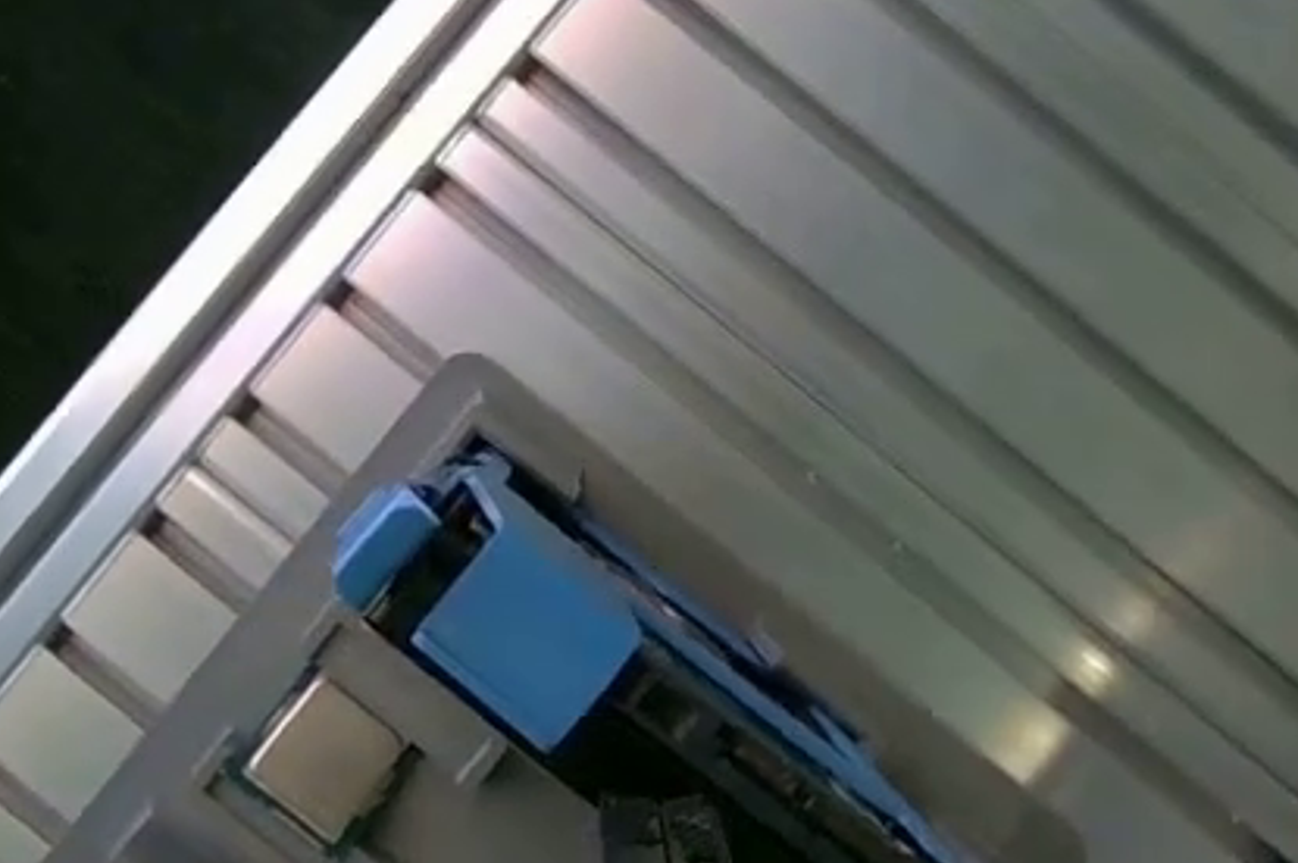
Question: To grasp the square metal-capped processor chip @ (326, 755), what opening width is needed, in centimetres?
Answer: Maybe 3.3 centimetres.

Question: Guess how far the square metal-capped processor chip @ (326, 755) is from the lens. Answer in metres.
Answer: It's 0.314 metres away.

